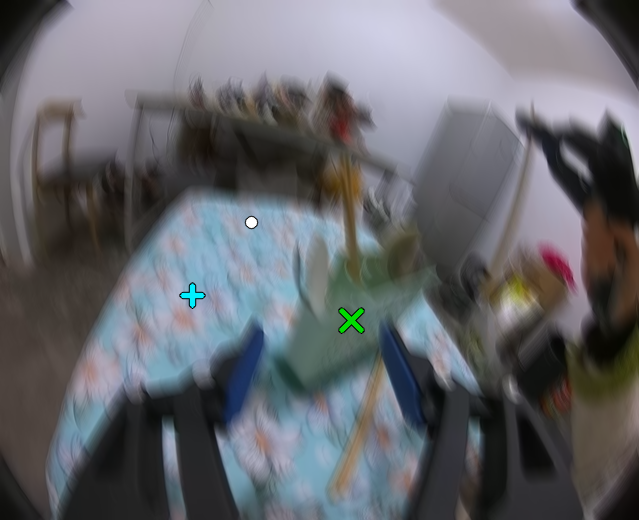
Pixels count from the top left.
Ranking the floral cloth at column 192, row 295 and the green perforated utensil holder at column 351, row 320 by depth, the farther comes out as the floral cloth.
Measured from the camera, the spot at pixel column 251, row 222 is 53.9 centimeters away.
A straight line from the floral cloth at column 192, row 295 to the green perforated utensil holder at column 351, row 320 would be 22.6 centimeters long.
